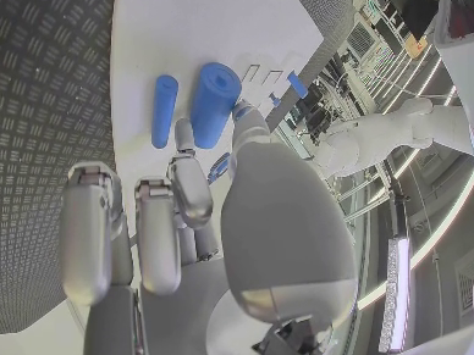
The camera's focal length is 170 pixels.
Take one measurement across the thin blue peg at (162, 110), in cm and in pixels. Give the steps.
True size ≈ 4.8 cm
Endpoints: (156, 148), (168, 75)
Apparent size = √((168 − 156)² + (148 − 75)²) = 74 px
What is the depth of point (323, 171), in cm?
35.8
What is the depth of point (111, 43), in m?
0.062
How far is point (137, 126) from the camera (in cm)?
11.4
